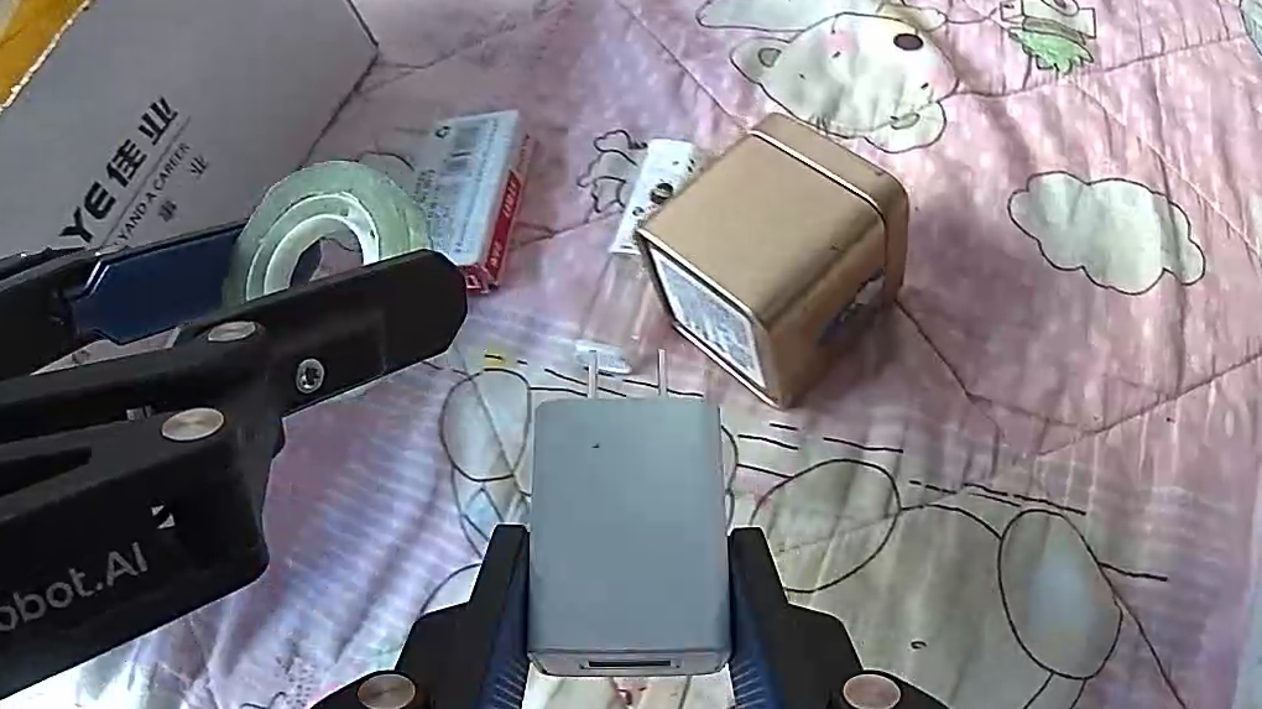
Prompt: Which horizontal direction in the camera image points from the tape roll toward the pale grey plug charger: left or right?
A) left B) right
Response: B

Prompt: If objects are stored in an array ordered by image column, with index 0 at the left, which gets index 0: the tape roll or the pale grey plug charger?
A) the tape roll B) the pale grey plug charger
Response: A

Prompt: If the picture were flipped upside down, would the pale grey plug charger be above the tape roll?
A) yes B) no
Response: A

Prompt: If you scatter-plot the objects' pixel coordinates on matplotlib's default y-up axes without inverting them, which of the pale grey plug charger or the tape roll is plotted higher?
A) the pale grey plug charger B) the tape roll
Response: A

